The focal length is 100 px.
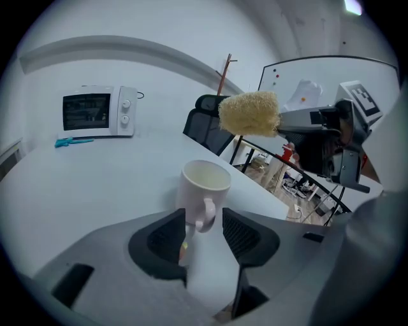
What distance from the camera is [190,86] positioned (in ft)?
2.809

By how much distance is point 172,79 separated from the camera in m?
0.724

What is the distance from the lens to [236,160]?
212.1 cm

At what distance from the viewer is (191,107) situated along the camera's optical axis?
979mm

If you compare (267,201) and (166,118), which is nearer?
(267,201)

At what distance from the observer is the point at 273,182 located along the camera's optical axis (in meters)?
1.403

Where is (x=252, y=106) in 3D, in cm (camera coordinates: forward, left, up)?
(10.7, -6.4, 7.3)

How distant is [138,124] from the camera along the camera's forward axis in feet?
2.469

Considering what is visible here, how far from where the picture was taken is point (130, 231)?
0.045 metres

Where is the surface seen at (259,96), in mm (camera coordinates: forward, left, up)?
(99, -72, 85)

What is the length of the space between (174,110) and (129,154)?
77.6 cm

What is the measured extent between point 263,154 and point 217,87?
2376 mm

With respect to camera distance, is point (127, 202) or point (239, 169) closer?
point (127, 202)

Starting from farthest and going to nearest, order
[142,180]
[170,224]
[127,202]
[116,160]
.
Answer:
[116,160] → [142,180] → [127,202] → [170,224]

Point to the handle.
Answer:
(208, 214)

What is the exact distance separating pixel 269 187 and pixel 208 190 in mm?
1810

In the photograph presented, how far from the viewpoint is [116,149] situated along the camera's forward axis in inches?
12.00

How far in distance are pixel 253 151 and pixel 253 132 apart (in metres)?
1.709
